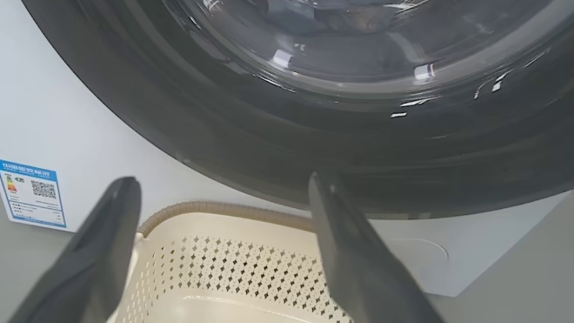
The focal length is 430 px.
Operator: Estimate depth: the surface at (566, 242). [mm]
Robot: 747 millimeters
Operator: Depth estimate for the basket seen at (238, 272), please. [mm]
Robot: 504 millimeters
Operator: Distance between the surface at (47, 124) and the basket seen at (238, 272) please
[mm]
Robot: 265 millimeters
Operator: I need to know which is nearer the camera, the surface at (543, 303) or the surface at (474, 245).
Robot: The surface at (474, 245)
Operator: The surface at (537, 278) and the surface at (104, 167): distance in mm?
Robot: 622 millimeters
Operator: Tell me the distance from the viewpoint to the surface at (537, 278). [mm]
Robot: 676 millimeters
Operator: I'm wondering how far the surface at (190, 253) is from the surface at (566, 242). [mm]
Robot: 616 millimeters
